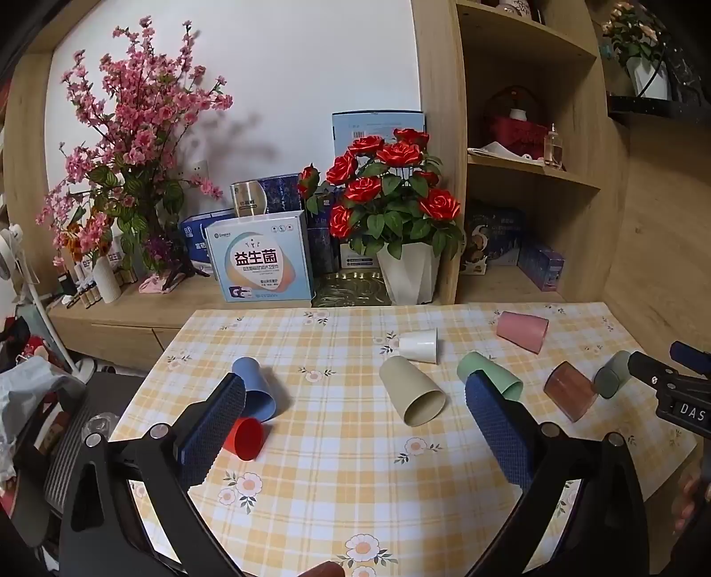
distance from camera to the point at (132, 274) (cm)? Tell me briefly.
From the lens, the point at (132, 274) is about 94.8 cm away.
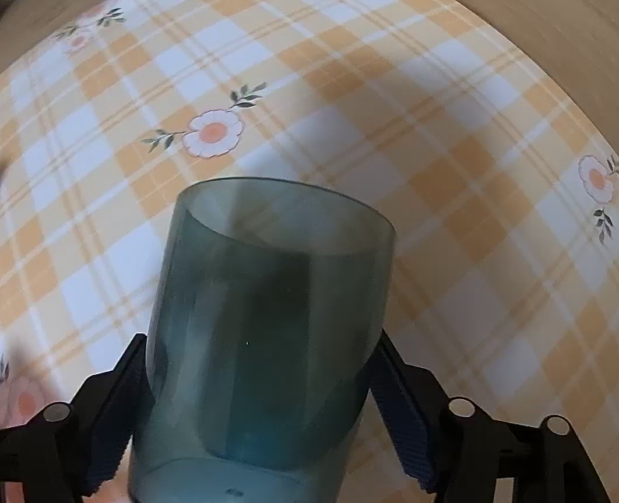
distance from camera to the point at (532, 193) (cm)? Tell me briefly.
From the lens, the point at (532, 193) is about 15.4 cm away.
